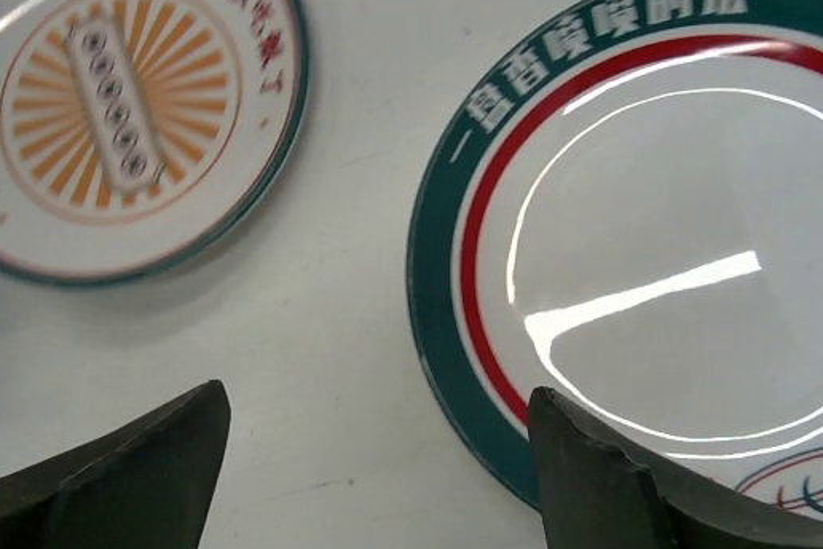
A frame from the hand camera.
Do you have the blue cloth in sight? nope
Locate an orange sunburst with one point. 107,101
